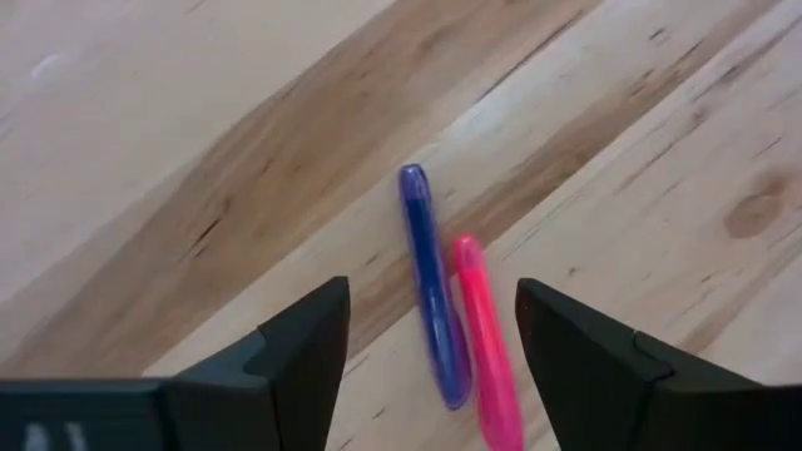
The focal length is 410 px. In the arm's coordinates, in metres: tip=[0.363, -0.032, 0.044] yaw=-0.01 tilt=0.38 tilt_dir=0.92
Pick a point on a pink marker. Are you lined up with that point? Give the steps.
Pink marker: pixel (499, 409)
Where the gripper would land: (408, 277)
Offset right in the picture ≈ 0.035 m
Offset up in the picture ≈ -0.051 m
Picture right, in the arm's axes = (cos(yaw), sin(yaw)) = (cos(-0.01), sin(-0.01)) = (1.000, -0.010)
Picture up, in the arm's axes = (-sin(yaw), cos(yaw)) = (0.010, 1.000)
Move = offset right × picture right + offset up × picture up = 0.035 × (1.000, -0.010) + (-0.051) × (0.010, 1.000) = (0.034, -0.051) m
New position = tip + move = (0.363, -0.032) + (0.034, -0.051) = (0.397, -0.083) m
Distance to move = √(0.034² + (-0.051)²) = 0.061 m
Lined up (within 0.02 m)? 0.061 ≥ 0.02, so no
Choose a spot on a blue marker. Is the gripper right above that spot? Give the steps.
Blue marker: pixel (441, 320)
Where the gripper would land: (408, 277)
Offset right in the picture ≈ 0.011 m
Offset up in the picture ≈ -0.015 m
Picture right, in the arm's axes = (cos(yaw), sin(yaw)) = (cos(-0.01), sin(-0.01)) = (1.000, -0.010)
Picture up, in the arm's axes = (-sin(yaw), cos(yaw)) = (0.010, 1.000)
Move = offset right × picture right + offset up × picture up = 0.011 × (1.000, -0.010) + (-0.015) × (0.010, 1.000) = (0.011, -0.015) m
New position = tip + move = (0.363, -0.032) + (0.011, -0.015) = (0.374, -0.047) m
Distance to move = √(0.011² + (-0.015)²) = 0.019 m
Lined up (within 0.02 m)? 0.019 < 0.02, so yes
